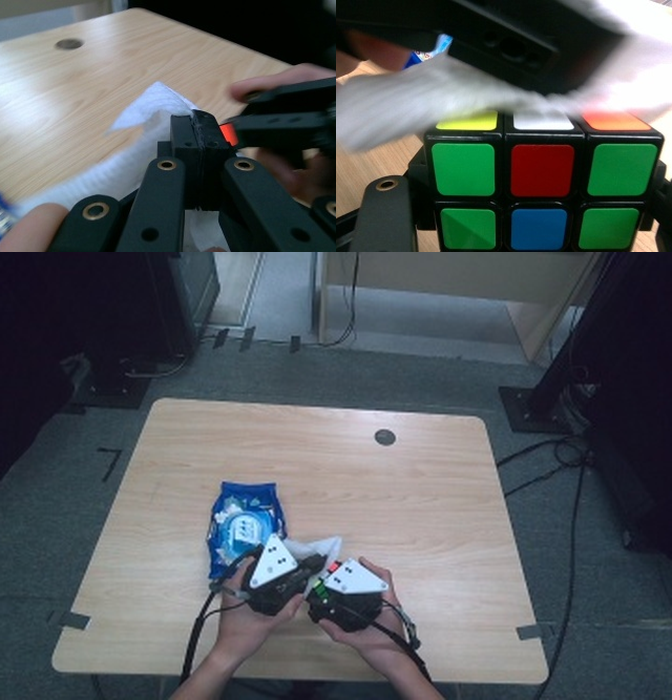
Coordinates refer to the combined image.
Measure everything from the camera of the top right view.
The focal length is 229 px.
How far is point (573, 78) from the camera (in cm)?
6.3
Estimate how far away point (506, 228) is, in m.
0.063
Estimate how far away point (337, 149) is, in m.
0.179
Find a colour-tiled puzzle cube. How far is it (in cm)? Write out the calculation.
Pixel: (541, 170)
Edges: (430, 181), (652, 181)
Size in the image = 652 − 430 = 222 px
Real size ≈ 5.4 cm
Depth = focal length × real size / size in the image = 229 × 5.4 / 222 = 5.6 cm
